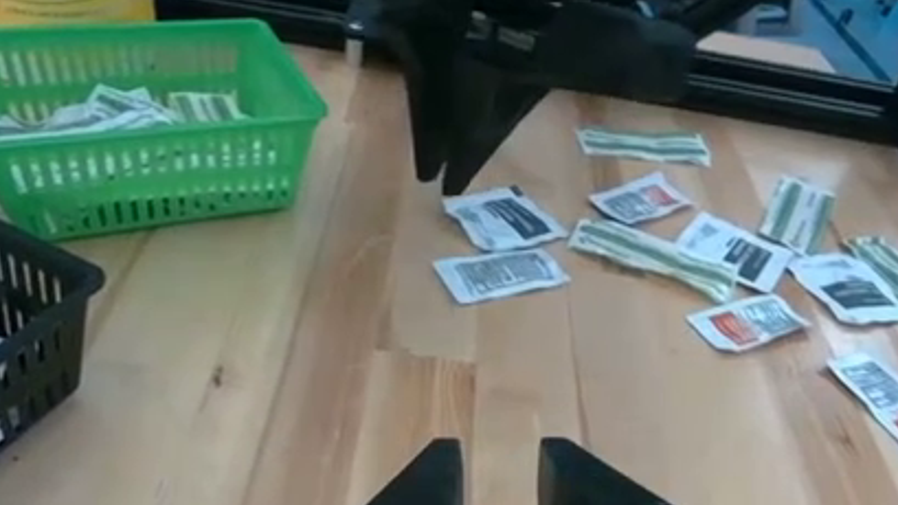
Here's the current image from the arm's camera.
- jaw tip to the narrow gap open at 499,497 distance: 15.5cm.
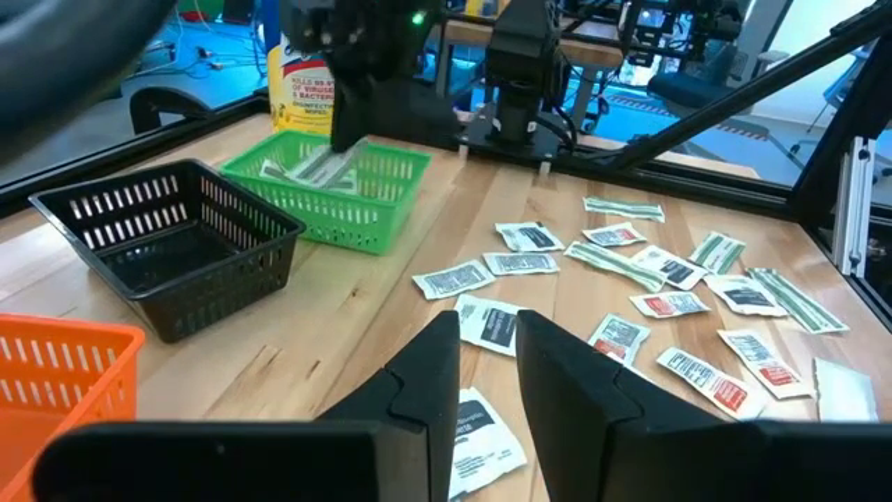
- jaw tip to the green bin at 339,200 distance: 27.0cm.
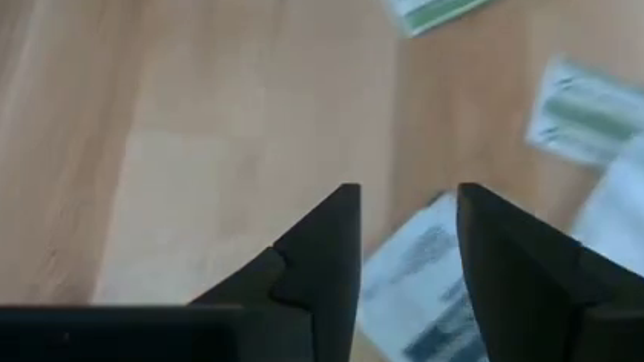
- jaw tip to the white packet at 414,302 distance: 5.0cm.
